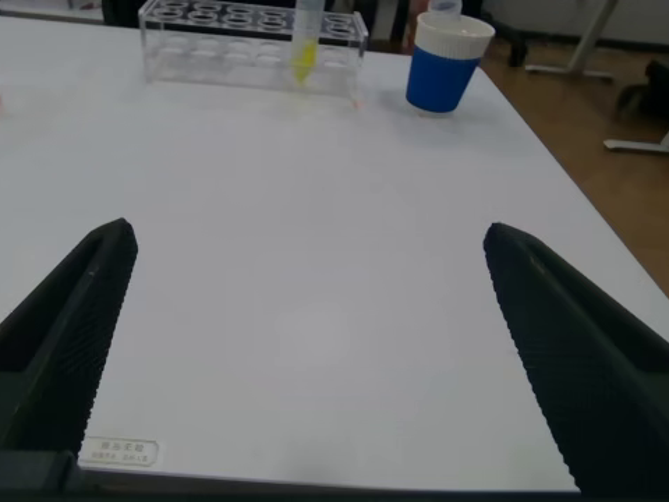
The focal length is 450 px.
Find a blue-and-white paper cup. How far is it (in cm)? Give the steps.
Position in the image: (452, 36)
Opposite edges: (413, 58), (475, 68)
Span in the image = sqrt((475 - 413)**2 + (68 - 58)**2) = 63 px
Real span ~ 6.3 cm
Depth = focal length * real span / span in the image = 450 * 6.3 / 63 = 45.0 cm
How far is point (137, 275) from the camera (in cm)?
29.3
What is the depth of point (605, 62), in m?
3.035
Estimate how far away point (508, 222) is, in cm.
36.8
